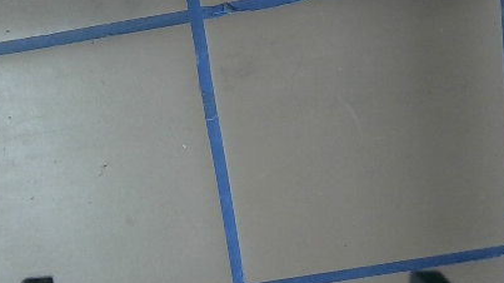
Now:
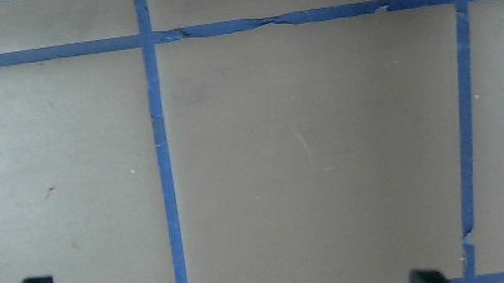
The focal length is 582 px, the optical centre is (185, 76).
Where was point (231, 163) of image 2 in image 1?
[281, 135]
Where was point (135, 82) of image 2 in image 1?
[185, 57]
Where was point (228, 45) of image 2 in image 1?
[275, 18]
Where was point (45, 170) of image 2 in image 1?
[98, 148]
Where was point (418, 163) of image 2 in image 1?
[466, 129]
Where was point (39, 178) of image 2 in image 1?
[92, 156]
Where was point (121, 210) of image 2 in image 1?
[173, 186]
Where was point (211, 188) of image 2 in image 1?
[262, 161]
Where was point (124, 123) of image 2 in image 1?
[174, 98]
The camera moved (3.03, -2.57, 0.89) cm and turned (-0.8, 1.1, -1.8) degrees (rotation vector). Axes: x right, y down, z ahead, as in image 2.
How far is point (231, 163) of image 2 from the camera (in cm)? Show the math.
Same point in image 1: (281, 135)
Lens distortion: small
Without the rotation = (281, 135) rotated by (0.8, -1.1, 1.8) degrees = (268, 129)
Shift in x = 268 - 231 = 37 px
Pixels from centre = 268 - 185 = 83 px
Depth = (focal length * move right - pixels from centre * move ahead) / shift = (582 * 3.03 - 83 * 0.89) / 37 = (1763.46 - 73.87) / 37 = 1689.59 / 37 = 45.7 cm
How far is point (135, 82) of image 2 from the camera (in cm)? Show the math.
Same point in image 1: (185, 57)
Lens distortion: small
Without the rotation = (185, 57) rotated by (0.8, -1.1, 1.8) degrees = (175, 49)
Shift in x = 175 - 135 = 40 px
Pixels from centre = 175 - 185 = -10 px
Depth = (focal length * move right - pixels from centre * move ahead) / shift = (582 * 3.03 - (-10) * 0.89) / 40 = (1763.46 - (-8.9)) / 40 = 1772.36 / 40 = 44.3 cm
